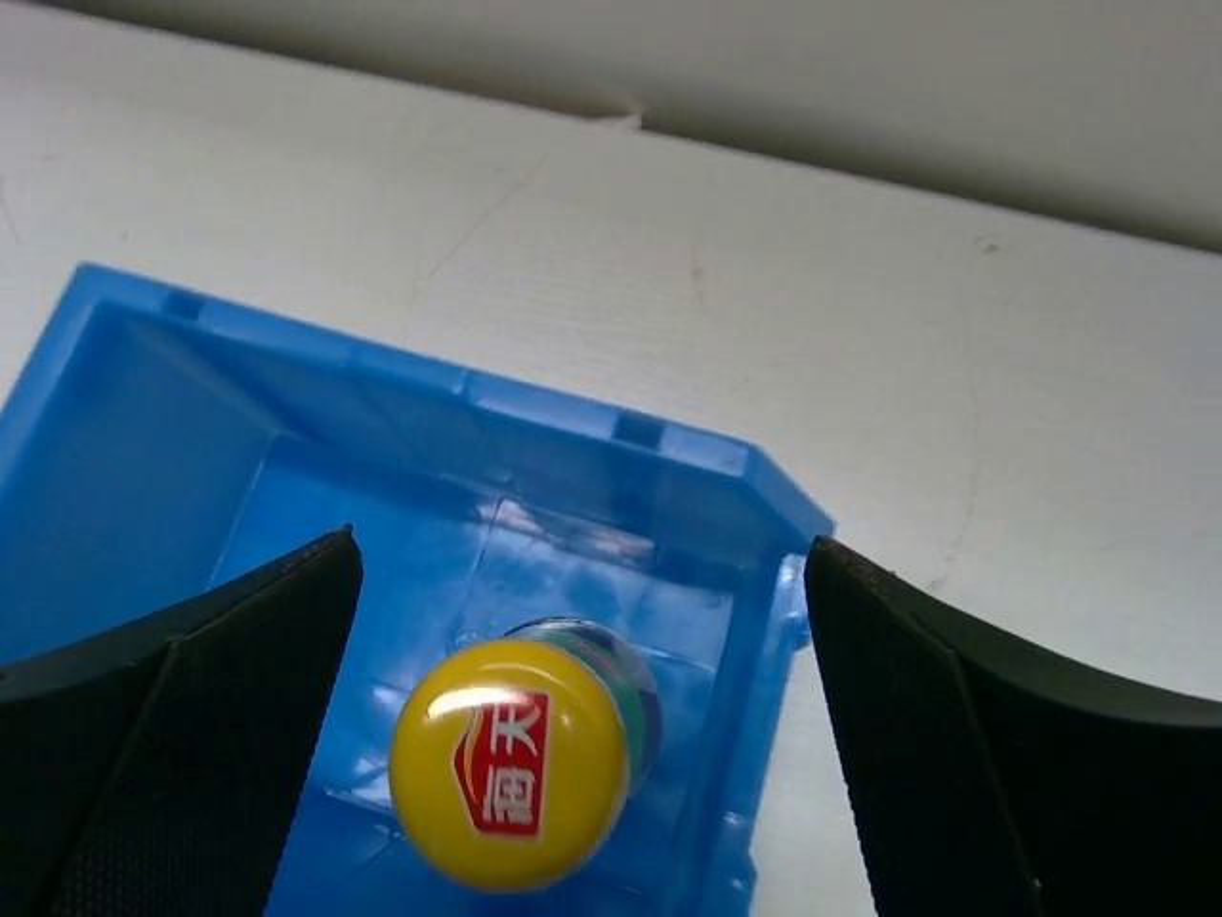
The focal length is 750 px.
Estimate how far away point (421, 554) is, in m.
0.301
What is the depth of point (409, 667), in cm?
29.0
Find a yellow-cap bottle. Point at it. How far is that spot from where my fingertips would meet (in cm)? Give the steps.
Where the fingertips would meet: pixel (579, 553), depth ≈ 14.9 cm
Yellow-cap bottle: pixel (527, 736), depth ≈ 10.0 cm
Forward = object depth − fingertip depth = 10.0 − 14.9 = -4.9 cm
Right of the fingertips ≈ -0.5 cm
Down from the fingertips ≈ 1.9 cm
Distance = √(forward² + right² + down²) = √((-4.9)² + (-0.5)² + 1.9²) = 5.3 cm
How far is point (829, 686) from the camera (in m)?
0.134
